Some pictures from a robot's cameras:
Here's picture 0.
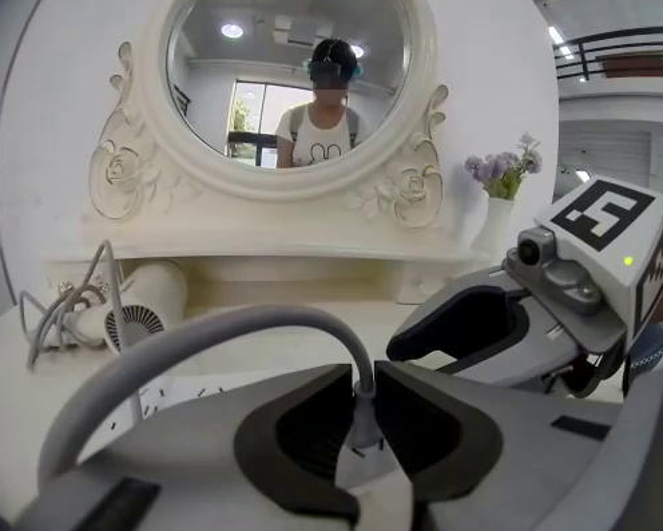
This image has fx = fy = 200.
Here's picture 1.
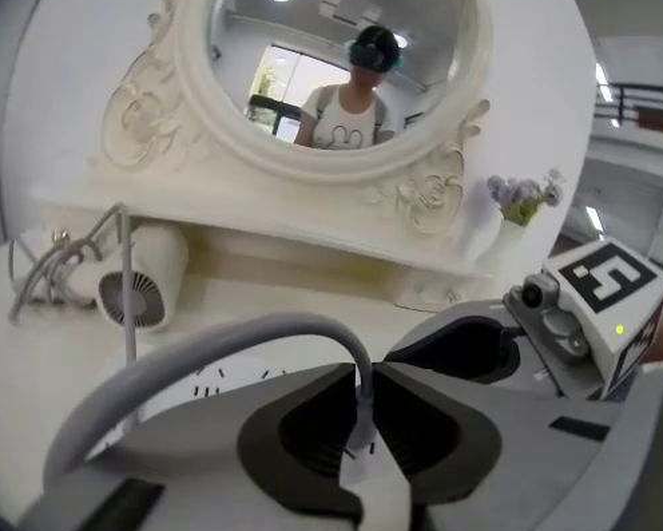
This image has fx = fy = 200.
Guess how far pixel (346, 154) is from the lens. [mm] 286 millimetres
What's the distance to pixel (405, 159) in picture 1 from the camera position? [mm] 299 millimetres
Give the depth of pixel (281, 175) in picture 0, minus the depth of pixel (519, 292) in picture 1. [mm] 183 millimetres
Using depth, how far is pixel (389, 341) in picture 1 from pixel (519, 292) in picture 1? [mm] 160 millimetres
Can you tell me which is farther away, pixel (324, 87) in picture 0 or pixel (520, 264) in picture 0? pixel (324, 87) in picture 0
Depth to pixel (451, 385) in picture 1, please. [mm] 65 millimetres
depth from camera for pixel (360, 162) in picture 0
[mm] 312 millimetres
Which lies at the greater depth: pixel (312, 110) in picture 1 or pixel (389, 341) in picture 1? pixel (312, 110) in picture 1
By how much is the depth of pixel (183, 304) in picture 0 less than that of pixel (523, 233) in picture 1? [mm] 88 millimetres
